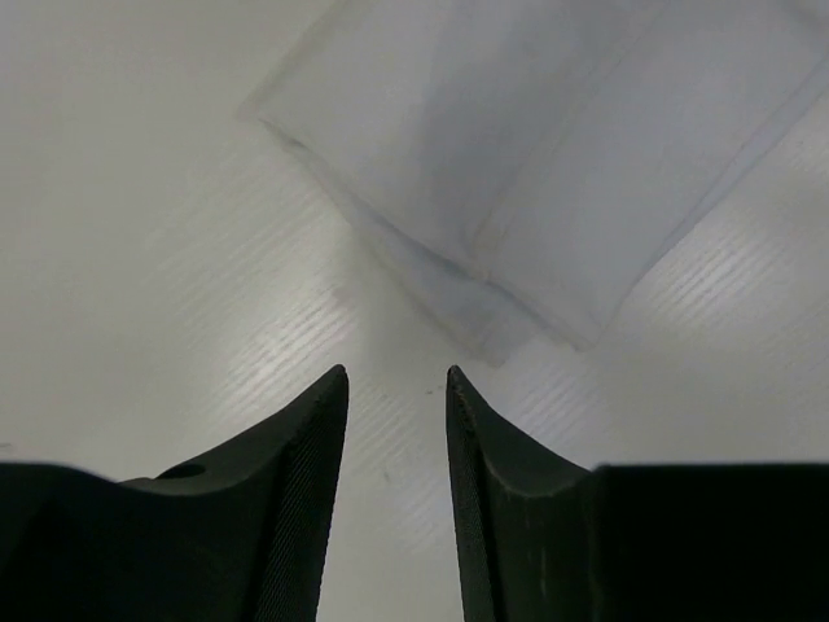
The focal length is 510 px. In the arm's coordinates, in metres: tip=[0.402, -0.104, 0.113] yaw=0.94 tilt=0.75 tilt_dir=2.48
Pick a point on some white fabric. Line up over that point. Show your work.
White fabric: at (522, 149)
Where the gripper would land: (397, 322)
Offset right in the image ≈ 0.058 m
Offset up in the image ≈ 0.082 m
Image right, in the arm's axes = (cos(yaw), sin(yaw)) = (cos(0.94), sin(0.94)) = (0.590, 0.808)
Image up, in the arm's axes = (-sin(yaw), cos(yaw)) = (-0.808, 0.590)
Move = offset right * image right + offset up * image up = 0.058 * (0.590, 0.808) + 0.082 * (-0.808, 0.590) = (-0.032, 0.095) m
Goal = tip + move = (0.402, -0.104) + (-0.032, 0.095) = (0.370, -0.009) m
Length of the move = sqrt((-0.032)^2 + 0.095^2) = 0.100 m
Lined up before moving (within 0.02 m)? 0.100 >= 0.02, so no
